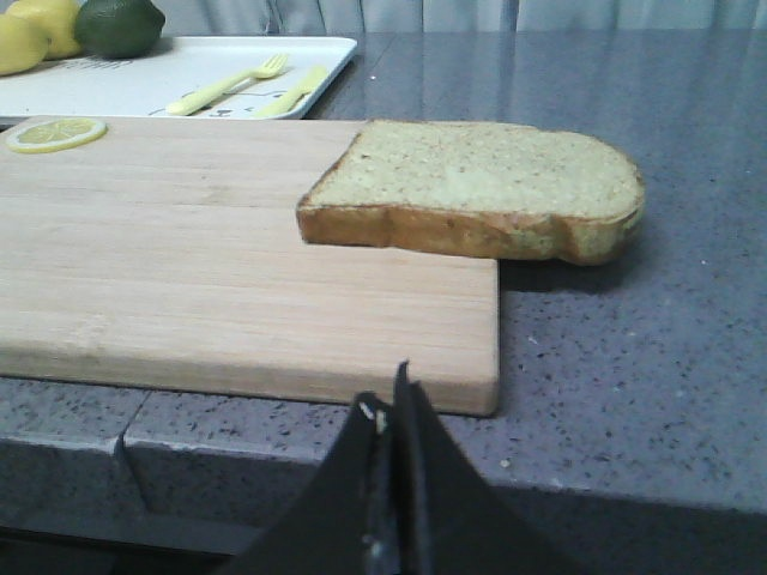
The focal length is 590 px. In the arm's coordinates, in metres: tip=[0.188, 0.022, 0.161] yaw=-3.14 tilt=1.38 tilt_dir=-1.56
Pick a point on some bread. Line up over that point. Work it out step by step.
Bread: pixel (481, 191)
Where the gripper would land: below the picture
Gap right in the picture ~ 0.039 m
Gap up in the picture ~ 0.154 m
Picture right, in the arm's axes = (cos(yaw), sin(yaw)) = (cos(-3.14), sin(-3.14)) = (-1.000, -0.002)
Picture up, in the arm's axes = (-sin(yaw), cos(yaw)) = (0.002, -1.000)
Move = gap right * picture right + gap up * picture up = 0.039 * (-1.000, -0.002) + 0.154 * (0.002, -1.000) = (-0.039, -0.154) m
Goal = tip + move = (0.188, 0.022) + (-0.039, -0.154) = (0.149, -0.132) m
Distance to move = sqrt((-0.039)**2 + (-0.154)**2) = 0.159 m
Lined up before moving (within 0.02 m)? 0.159 >= 0.02, so no
